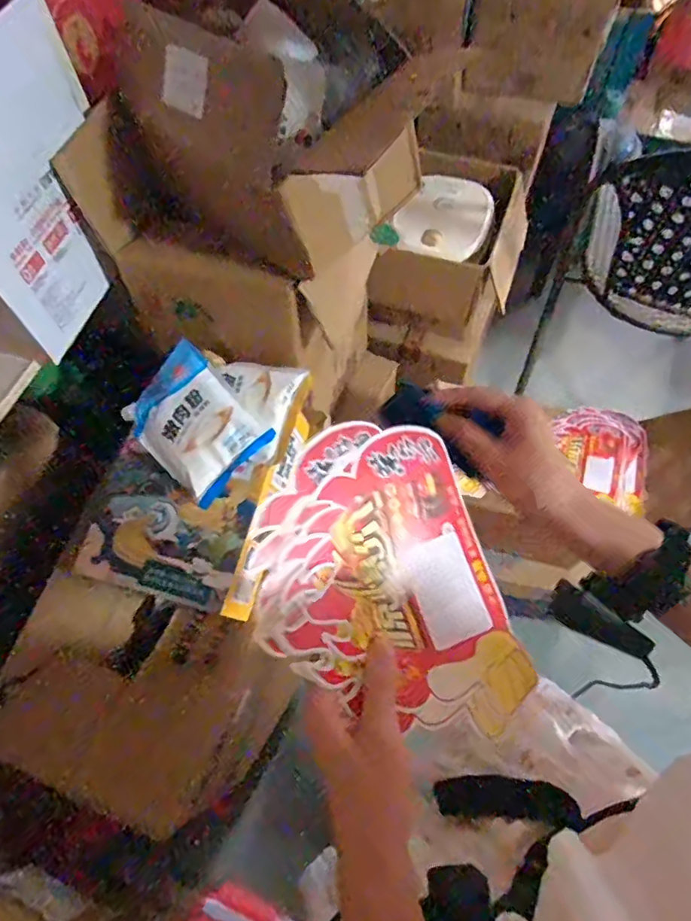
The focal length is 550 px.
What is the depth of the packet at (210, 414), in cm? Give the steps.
Endpoints: (161, 364), (251, 458)
Physical span ≈ 18.8 cm
Apparent span = √((251 - 161)² + (458 - 364)²) = 130 px
Distance = focal length × physical span / apparent span = 550 × 18.8 / 130 = 79.5 cm
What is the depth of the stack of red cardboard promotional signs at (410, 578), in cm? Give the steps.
Endpoints: (403, 426), (403, 730)
Physical span ≈ 18.8 cm
Apparent span = 730 - 426 = 304 px
Distance = focal length × physical span / apparent span = 550 × 18.8 / 304 = 34.0 cm
